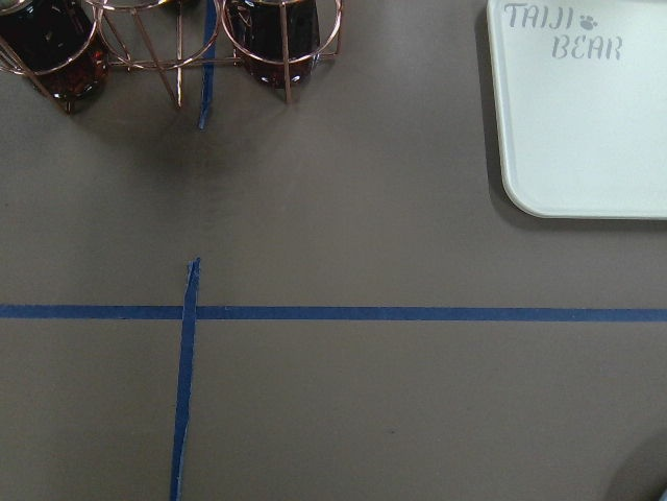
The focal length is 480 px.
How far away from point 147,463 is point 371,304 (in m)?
0.190

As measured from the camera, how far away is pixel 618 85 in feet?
1.363

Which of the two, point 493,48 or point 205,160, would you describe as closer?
point 205,160

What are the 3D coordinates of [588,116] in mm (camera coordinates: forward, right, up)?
(407, 214, 115)

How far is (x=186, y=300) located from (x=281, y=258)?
7.6cm

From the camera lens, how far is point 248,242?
36.9cm

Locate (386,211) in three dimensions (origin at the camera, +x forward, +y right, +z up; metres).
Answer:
(0.380, 0.041, 0.033)

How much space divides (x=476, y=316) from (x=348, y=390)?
0.111 m

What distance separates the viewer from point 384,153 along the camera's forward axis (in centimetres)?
39.2

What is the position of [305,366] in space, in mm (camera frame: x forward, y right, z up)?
(349, -20, -82)

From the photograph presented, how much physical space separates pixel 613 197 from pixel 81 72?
42.2cm

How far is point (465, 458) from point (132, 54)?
40.7 centimetres

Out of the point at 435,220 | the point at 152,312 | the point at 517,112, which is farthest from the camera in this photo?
the point at 517,112

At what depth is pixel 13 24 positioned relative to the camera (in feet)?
0.971

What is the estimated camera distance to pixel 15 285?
1.157 ft

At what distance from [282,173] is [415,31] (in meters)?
0.174

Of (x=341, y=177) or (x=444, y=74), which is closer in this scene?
(x=341, y=177)

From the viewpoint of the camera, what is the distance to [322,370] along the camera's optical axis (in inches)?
13.73

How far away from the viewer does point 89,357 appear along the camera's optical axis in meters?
0.343

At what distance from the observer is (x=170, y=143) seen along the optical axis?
0.385 meters

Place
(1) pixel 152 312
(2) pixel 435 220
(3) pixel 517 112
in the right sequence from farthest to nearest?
1. (3) pixel 517 112
2. (2) pixel 435 220
3. (1) pixel 152 312

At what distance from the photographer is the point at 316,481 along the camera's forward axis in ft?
1.086

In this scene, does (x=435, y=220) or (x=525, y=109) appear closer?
(x=435, y=220)
